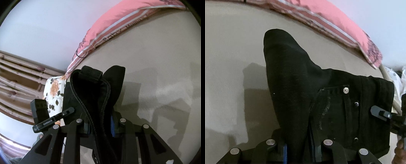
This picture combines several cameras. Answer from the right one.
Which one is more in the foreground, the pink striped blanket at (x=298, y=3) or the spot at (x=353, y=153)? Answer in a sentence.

The spot at (x=353, y=153) is nearer.

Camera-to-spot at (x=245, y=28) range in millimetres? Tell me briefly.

About 206 millimeters.

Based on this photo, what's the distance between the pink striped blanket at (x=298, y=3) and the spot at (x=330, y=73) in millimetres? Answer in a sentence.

I get 211 millimeters.

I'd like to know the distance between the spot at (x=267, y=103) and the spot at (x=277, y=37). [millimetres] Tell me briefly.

Around 104 millimeters.

